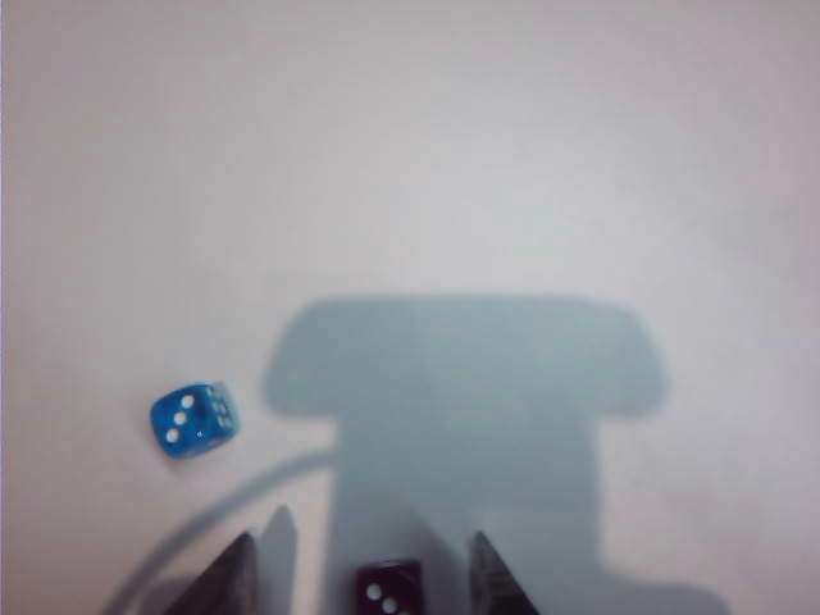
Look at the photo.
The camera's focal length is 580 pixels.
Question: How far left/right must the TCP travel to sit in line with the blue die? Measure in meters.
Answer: 0.036 m left

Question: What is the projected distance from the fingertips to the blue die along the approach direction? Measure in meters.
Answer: approximately 0.025 m

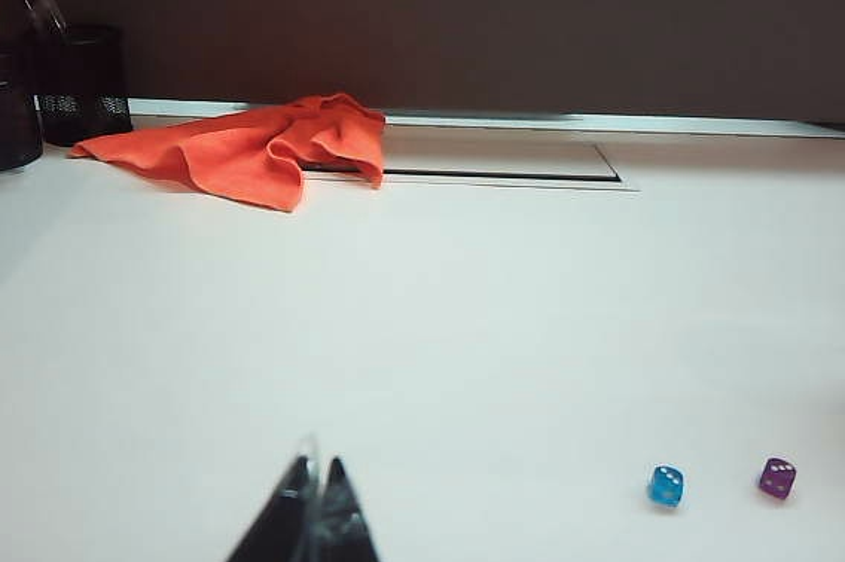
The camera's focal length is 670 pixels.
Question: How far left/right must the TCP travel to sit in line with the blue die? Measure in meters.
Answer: 0.129 m right

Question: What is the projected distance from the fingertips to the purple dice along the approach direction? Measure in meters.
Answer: approximately 0.139 m

